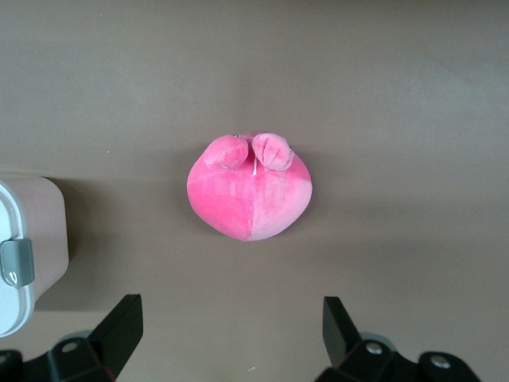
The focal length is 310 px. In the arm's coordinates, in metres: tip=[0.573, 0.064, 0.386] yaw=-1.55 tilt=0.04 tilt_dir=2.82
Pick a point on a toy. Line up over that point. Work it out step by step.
Toy: at (250, 189)
Spot straight below the gripper: (248, 208)
Error right in the picture ≈ 0.003 m
Error up in the picture ≈ 0.028 m
Picture right, in the arm's axes = (cos(yaw), sin(yaw)) = (cos(-1.55), sin(-1.55)) = (0.021, -1.000)
Picture up, in the arm's axes = (-sin(yaw), cos(yaw)) = (1.000, 0.021)
Move = error right · picture right + error up · picture up = 0.003 · (0.021, -1.000) + 0.028 · (1.000, 0.021) = (0.028, -0.002) m
Target = tip + move = (0.573, 0.064) + (0.028, -0.002) = (0.601, 0.062) m
Length of the move = √(0.028² + (-0.002)²) = 0.028 m
Lined up before the move (within 0.02 m)? 0.028 ≥ 0.02, so no
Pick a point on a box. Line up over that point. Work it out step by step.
Box: at (28, 255)
Spot straight below the gripper: (248, 208)
Error right in the picture ≈ -0.304 m
Error up in the picture ≈ -0.062 m
Picture right, in the arm's axes = (cos(yaw), sin(yaw)) = (cos(-1.55), sin(-1.55)) = (0.021, -1.000)
Picture up, in the arm's axes = (-sin(yaw), cos(yaw)) = (1.000, 0.021)
Move = error right · picture right + error up · picture up = -0.304 · (0.021, -1.000) + (-0.062) · (1.000, 0.021) = (-0.068, 0.303) m
Target = tip + move = (0.573, 0.064) + (-0.068, 0.303) = (0.505, 0.367) m
Length of the move = √((-0.068)² + 0.303²) = 0.311 m
Lined up before the move (within 0.02 m)? 0.311 ≥ 0.02, so no
